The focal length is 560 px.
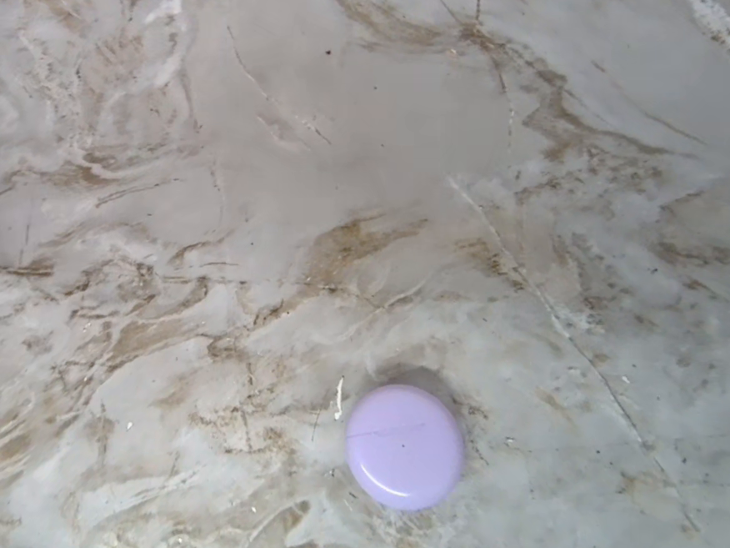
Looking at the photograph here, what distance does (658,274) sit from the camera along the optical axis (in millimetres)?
299

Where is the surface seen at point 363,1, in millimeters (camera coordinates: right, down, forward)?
(-4, -148, 338)

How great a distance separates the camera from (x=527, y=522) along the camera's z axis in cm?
27.3

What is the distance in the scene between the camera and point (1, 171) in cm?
31.5

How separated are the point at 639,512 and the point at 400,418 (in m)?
0.098

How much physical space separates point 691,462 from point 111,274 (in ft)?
0.914

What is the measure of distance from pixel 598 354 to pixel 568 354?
0.011m

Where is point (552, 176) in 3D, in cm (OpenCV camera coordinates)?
(8.3, -4.4, 31.1)

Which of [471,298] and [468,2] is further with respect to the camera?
[468,2]

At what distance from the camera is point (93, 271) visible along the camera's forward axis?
0.981ft

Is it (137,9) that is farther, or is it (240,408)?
(137,9)

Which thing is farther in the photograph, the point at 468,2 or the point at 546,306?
the point at 468,2

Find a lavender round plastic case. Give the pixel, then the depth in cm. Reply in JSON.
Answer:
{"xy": [405, 448], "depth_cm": 26.0}

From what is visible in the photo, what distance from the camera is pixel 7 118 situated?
324 mm

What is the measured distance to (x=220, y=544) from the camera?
266mm

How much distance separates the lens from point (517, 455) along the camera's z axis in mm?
280

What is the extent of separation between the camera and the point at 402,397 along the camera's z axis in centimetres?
26.6

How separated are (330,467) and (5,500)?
0.179 metres
